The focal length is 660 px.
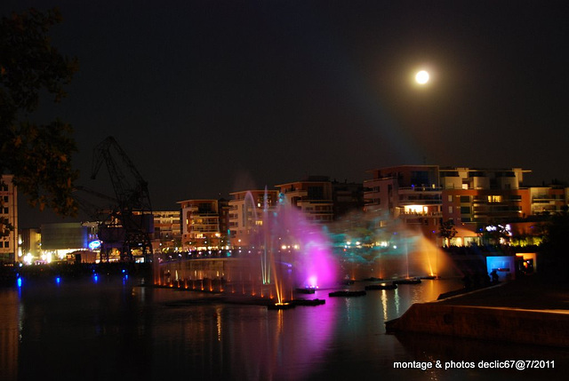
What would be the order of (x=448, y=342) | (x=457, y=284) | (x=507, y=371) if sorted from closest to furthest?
(x=507, y=371) → (x=448, y=342) → (x=457, y=284)

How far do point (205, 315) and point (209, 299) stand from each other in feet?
31.7

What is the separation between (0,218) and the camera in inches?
524

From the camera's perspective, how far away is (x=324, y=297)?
40.7 m

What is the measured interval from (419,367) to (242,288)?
110 ft

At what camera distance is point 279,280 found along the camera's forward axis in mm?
54406

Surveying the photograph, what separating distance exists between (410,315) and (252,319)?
1050 centimetres

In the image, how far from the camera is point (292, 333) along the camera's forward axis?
25.8 m

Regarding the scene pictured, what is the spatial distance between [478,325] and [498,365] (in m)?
2.26

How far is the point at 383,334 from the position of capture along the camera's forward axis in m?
23.9

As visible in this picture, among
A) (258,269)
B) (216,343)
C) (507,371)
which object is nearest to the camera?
(507,371)

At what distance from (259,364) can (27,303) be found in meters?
32.3

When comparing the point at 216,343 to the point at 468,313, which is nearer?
the point at 468,313

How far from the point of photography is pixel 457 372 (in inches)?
681

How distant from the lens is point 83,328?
102 feet

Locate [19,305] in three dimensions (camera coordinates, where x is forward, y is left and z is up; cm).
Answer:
(4522, 1814, -790)

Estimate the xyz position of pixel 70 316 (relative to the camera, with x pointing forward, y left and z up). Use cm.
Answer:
(3678, 1189, -702)

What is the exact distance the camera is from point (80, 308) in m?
41.5

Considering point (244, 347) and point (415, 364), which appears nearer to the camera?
point (415, 364)

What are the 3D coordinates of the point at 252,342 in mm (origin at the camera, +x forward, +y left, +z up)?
(24281, 1158, -5580)

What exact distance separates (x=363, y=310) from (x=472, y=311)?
13.1m

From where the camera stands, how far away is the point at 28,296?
55.1 metres
